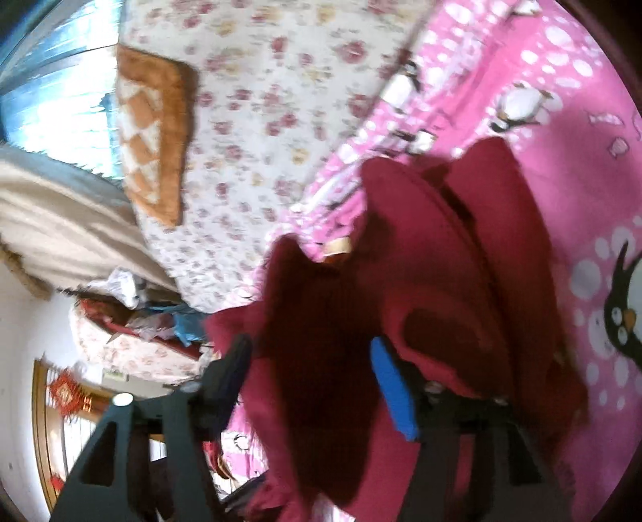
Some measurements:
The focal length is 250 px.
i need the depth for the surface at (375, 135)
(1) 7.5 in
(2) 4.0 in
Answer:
1
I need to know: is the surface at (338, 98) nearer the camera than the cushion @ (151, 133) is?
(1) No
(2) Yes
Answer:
2
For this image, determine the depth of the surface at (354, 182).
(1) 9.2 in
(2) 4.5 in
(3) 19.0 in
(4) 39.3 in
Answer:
1
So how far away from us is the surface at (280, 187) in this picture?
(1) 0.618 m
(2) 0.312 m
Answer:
2
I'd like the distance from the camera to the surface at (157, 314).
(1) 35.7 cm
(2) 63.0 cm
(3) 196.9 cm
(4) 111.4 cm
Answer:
4
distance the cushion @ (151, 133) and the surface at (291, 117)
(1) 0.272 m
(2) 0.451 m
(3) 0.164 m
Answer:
1
